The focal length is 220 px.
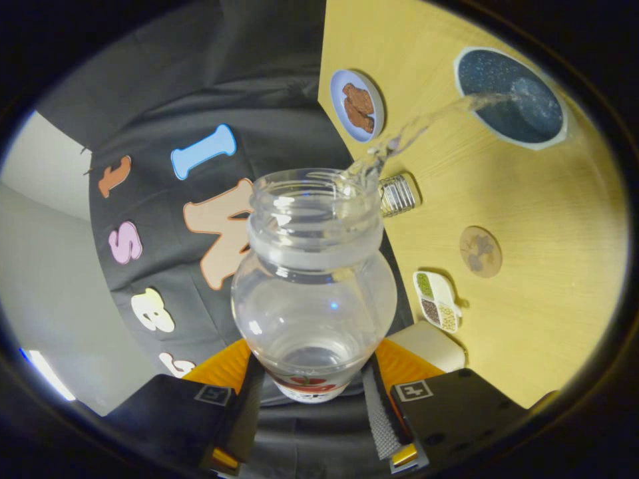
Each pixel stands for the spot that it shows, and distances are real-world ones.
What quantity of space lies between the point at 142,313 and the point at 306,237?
3.564 ft

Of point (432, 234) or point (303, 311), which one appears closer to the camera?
point (303, 311)

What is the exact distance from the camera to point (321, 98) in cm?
54.6

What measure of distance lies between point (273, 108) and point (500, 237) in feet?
2.809

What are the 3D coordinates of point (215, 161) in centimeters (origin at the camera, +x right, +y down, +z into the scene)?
(-39.4, -34.9, 72.3)

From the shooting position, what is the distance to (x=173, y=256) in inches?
28.17

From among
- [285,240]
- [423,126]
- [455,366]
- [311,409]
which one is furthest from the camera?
[311,409]

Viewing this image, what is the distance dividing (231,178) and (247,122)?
0.901 feet

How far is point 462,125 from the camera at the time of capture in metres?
0.184

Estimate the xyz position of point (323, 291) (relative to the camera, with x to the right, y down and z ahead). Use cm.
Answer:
(0.1, 2.1, 7.3)

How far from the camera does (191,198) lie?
0.725 metres

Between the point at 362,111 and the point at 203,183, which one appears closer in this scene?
the point at 362,111

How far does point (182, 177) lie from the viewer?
72.7cm

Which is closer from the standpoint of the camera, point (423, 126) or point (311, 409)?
point (423, 126)

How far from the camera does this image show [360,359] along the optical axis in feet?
0.259

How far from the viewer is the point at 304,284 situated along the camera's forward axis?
0.072 metres

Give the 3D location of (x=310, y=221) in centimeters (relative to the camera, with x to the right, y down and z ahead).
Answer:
(-0.3, -0.6, 6.3)

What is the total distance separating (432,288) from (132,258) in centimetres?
111.7

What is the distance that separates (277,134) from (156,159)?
1.912 ft

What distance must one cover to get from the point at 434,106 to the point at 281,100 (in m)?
0.706

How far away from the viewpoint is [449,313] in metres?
0.363

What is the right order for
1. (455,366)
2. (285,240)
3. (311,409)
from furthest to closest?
(311,409) → (455,366) → (285,240)

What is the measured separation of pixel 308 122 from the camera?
696mm
